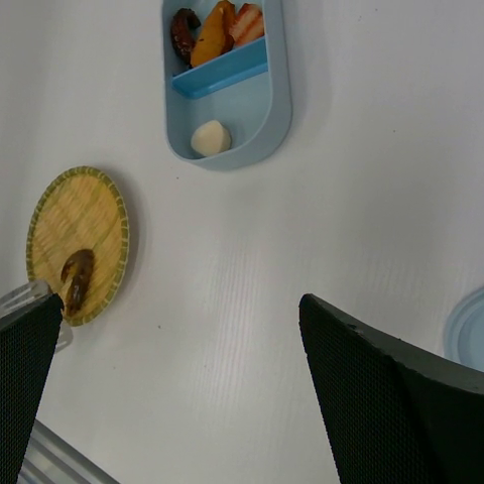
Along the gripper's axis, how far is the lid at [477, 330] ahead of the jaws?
1.1 inches in the pointing direction.
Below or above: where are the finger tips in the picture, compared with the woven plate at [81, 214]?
The finger tips appear below the woven plate at [81, 214] in the picture.
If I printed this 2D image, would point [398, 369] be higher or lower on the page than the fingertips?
Point [398, 369] is lower in the 2D image.
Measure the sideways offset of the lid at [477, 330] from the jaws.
Roughly 6.9 inches to the right.
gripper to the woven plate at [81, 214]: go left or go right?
Confirmed: left.
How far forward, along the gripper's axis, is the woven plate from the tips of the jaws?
Estimated 9.4 inches.
